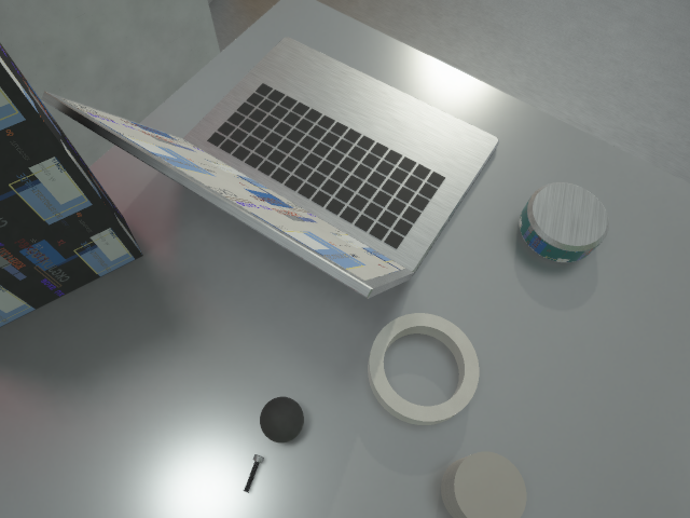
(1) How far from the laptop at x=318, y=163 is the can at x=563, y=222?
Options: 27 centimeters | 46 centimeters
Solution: 27 centimeters
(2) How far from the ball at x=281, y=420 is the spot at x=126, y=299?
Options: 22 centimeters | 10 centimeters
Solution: 22 centimeters
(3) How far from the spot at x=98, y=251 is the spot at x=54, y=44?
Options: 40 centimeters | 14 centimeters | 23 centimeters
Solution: 40 centimeters
